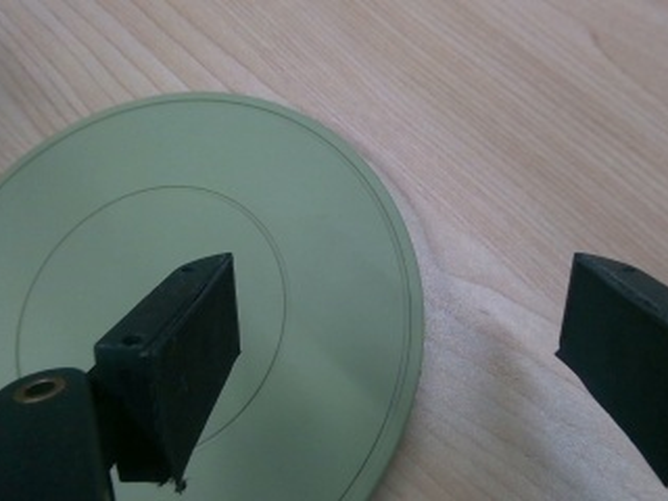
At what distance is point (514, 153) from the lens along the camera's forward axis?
15.6cm

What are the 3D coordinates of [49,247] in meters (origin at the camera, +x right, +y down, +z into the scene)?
(-0.093, -0.001, 0.154)

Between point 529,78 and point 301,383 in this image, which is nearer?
point 301,383

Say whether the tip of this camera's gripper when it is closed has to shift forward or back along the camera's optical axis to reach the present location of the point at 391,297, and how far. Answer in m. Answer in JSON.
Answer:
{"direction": "forward", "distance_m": 0.024}

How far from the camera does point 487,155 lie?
0.157 metres

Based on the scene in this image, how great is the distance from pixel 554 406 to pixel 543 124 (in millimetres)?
96

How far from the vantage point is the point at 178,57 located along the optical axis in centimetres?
19.2

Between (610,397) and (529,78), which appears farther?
(529,78)

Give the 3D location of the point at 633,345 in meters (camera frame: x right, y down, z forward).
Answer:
(0.050, 0.016, 0.072)

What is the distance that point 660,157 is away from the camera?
0.147 m

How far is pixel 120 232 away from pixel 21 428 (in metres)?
0.108

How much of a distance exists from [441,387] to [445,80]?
0.112 meters

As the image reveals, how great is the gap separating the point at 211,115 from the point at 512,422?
142 millimetres

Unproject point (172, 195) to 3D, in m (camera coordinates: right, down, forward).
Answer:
(-0.055, -0.019, 0.158)

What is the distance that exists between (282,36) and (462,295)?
0.128 meters

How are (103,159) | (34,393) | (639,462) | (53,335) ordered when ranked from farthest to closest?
(103,159) → (53,335) → (639,462) → (34,393)

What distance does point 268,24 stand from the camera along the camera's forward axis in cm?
19.2

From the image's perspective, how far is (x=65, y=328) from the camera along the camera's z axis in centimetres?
14.3

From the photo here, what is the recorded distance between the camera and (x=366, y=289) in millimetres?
138

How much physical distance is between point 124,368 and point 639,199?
0.156 metres

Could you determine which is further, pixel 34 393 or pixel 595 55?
pixel 595 55

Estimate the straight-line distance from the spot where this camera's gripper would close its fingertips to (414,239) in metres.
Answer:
0.042

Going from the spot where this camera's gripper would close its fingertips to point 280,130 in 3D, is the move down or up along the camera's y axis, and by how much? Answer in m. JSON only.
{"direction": "up", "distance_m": 0.049}

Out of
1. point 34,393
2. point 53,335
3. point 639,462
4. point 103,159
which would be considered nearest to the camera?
point 34,393

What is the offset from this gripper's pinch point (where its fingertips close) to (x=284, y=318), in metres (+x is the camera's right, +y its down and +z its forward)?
(-0.031, 0.014, 0.027)

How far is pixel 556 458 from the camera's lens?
0.123 meters

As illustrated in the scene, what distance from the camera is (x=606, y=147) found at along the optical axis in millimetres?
151
